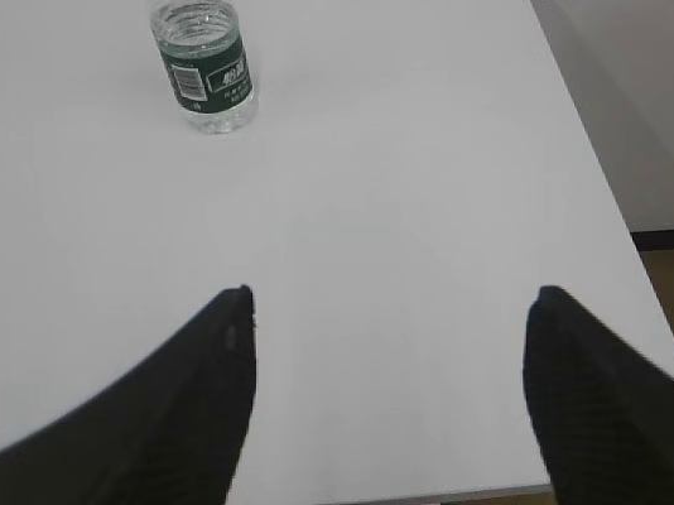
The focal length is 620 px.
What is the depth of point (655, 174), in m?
1.129
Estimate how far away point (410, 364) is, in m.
0.371
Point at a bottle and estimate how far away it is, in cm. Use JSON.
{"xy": [189, 0], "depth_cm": 41.6}
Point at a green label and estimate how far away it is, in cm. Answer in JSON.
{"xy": [211, 85], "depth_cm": 45.5}
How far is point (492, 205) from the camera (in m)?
0.454
